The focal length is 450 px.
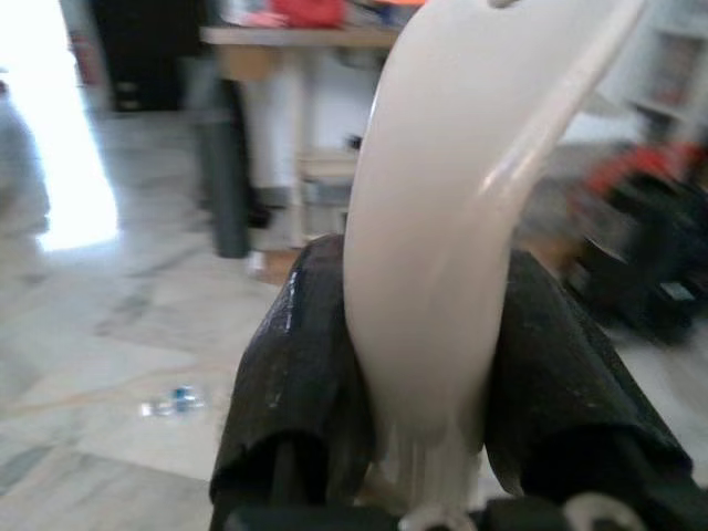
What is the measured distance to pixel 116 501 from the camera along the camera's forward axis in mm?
826

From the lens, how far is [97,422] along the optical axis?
95.4 cm

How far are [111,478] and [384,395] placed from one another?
101.5cm

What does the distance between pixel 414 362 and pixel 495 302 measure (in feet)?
0.042

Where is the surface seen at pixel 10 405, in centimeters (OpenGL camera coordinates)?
(-76.2, -32.6, -98.2)

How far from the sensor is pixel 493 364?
62mm

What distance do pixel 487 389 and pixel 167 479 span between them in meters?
0.975

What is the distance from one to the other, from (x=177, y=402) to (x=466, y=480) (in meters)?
1.057

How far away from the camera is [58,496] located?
834mm

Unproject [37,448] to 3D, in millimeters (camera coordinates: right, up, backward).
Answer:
(-648, -388, -904)

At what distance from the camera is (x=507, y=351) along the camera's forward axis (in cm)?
6.0

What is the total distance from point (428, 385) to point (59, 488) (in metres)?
1.058

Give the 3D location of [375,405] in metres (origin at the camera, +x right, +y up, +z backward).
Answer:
(0.003, -0.021, -0.063)

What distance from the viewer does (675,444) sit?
0.068 metres

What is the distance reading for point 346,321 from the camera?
0.062m

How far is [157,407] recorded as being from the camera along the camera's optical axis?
983mm

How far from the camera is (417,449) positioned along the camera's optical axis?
65 mm

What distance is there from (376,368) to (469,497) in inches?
1.22
